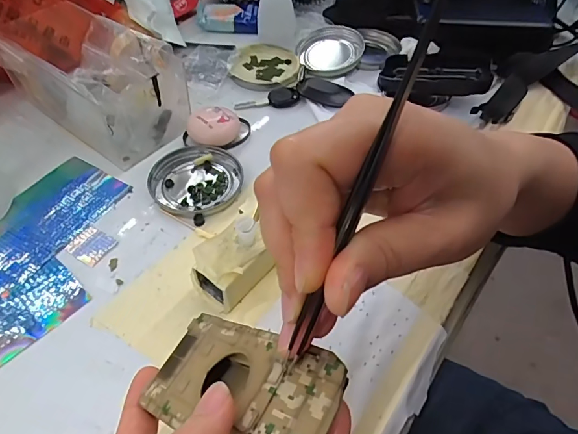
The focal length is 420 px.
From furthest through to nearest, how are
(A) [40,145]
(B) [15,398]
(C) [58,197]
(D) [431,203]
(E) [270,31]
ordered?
(E) [270,31], (A) [40,145], (C) [58,197], (B) [15,398], (D) [431,203]

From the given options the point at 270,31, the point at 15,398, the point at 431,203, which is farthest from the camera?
the point at 270,31

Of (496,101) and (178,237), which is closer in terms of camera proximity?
(178,237)

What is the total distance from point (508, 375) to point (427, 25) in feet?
3.078

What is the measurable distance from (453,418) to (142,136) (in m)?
0.411

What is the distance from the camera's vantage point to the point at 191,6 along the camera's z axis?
1.847 ft

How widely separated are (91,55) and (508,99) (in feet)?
1.366

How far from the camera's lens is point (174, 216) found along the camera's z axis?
0.344 meters

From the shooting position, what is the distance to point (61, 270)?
0.312m

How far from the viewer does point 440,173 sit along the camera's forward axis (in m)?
0.140

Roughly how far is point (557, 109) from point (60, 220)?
0.494 m

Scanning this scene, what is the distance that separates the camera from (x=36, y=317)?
288 millimetres

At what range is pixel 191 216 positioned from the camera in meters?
0.342

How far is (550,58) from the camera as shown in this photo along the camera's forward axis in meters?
0.461

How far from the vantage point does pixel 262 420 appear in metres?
0.148

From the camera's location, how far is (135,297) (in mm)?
300

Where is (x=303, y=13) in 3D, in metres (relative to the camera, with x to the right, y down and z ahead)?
(0.019, -0.264, 0.547)

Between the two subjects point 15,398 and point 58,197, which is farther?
point 58,197

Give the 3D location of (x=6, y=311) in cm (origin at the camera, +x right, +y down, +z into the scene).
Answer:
(-19.4, 6.5, 28.9)

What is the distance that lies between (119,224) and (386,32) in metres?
0.395

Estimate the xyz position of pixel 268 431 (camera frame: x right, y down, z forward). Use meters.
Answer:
(-0.007, 0.074, 0.145)

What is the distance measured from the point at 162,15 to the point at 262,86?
155 mm

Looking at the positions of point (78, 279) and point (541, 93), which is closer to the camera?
point (78, 279)
